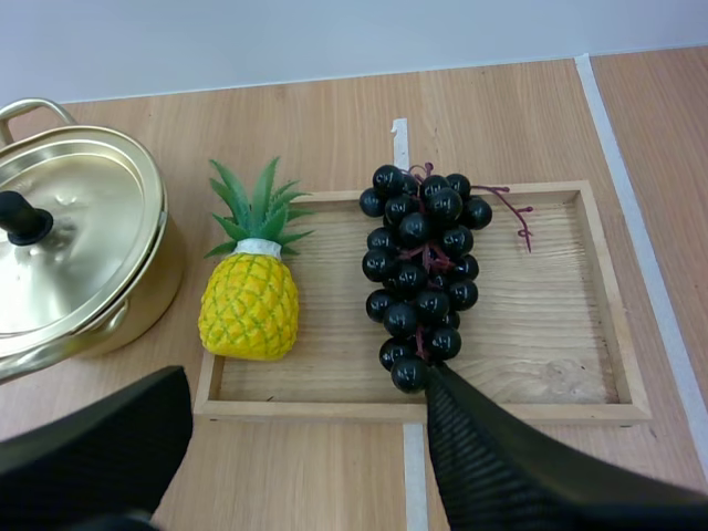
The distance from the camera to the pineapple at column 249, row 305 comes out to 10 inches.
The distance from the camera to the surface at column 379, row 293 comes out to 10 inches.
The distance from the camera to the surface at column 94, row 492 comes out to 3 inches.
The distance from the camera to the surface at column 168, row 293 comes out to 12 inches.
